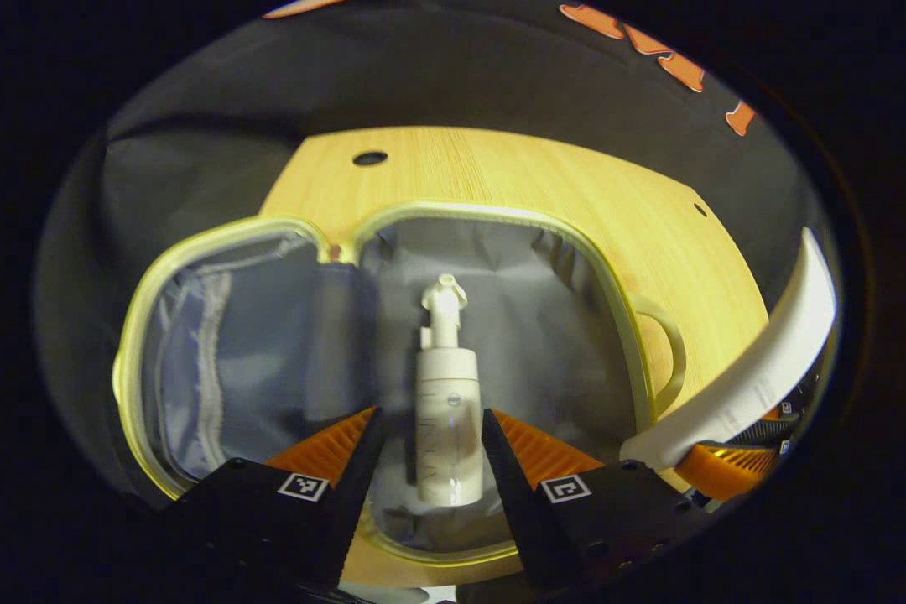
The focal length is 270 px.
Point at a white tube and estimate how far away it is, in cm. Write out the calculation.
Position in the image: (447, 376)
Edges: (417, 390), (478, 390)
Apparent span = 478 − 417 = 61 px
Actual span ≈ 3.9 cm
Depth = focal length × actual span / apparent span = 270 × 3.9 / 61 = 17.3 cm
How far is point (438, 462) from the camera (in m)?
0.137
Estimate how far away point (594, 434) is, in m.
0.179
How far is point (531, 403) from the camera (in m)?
0.207
